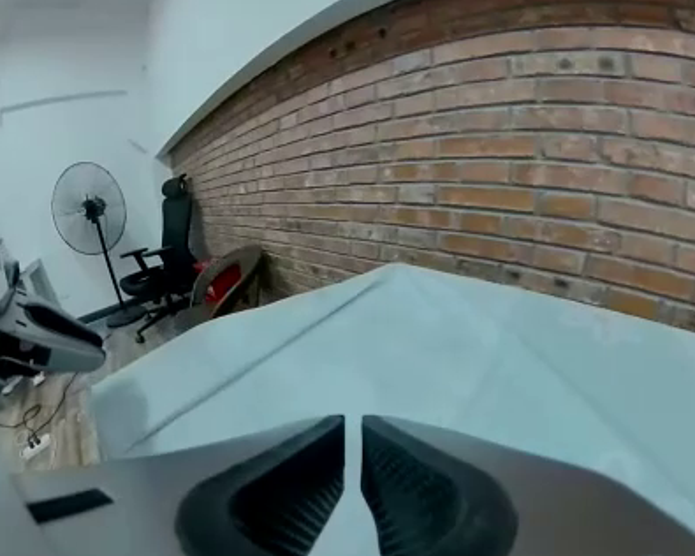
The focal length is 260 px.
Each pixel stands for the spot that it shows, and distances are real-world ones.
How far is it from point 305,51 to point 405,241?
0.76 meters

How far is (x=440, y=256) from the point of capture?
675mm

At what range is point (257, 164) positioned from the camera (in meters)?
1.15

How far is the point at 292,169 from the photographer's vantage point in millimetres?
989

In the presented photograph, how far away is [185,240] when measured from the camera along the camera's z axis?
1.85 meters

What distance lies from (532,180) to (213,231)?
1.85 meters

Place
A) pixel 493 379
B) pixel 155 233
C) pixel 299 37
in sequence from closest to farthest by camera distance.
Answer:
pixel 493 379
pixel 299 37
pixel 155 233

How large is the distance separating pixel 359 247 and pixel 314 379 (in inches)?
24.60

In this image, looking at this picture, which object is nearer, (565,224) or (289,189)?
(565,224)

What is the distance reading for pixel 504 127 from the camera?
476mm

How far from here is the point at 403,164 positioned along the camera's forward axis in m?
0.67

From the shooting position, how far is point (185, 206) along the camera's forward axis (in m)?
1.81

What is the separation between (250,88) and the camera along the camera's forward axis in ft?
3.39

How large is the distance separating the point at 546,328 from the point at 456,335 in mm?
140

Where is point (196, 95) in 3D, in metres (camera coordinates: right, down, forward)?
(-0.795, -0.952, 1.136)

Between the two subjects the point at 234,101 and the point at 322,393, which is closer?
the point at 322,393

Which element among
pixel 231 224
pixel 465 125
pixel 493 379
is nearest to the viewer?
pixel 493 379

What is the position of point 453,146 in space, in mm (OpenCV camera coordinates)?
(248, -312, 568)

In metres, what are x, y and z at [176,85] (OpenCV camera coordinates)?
(-1.074, -1.207, 1.301)

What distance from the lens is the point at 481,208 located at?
1.861ft

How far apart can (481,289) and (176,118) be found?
1958 millimetres

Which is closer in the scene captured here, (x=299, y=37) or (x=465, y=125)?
(x=465, y=125)

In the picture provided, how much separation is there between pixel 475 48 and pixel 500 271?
1.710 ft
